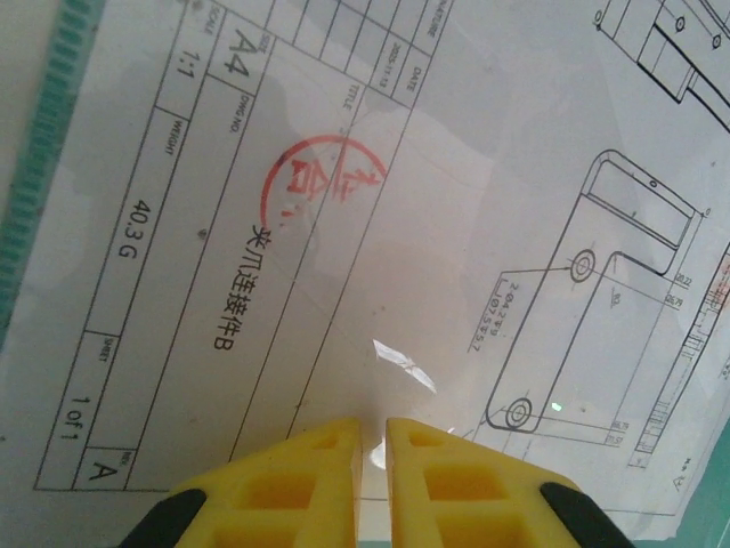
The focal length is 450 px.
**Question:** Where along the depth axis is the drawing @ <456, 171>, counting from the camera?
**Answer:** roughly 8.6 cm

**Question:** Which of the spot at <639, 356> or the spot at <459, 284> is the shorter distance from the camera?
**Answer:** the spot at <459, 284>

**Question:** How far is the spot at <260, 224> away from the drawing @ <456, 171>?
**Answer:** roughly 3.9 cm

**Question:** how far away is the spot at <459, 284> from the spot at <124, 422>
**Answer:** roughly 6.5 cm

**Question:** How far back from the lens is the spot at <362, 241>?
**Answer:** roughly 8.1 cm

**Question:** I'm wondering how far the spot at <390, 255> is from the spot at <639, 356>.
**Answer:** roughly 8.8 cm

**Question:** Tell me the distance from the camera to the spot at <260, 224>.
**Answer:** roughly 7.3 cm

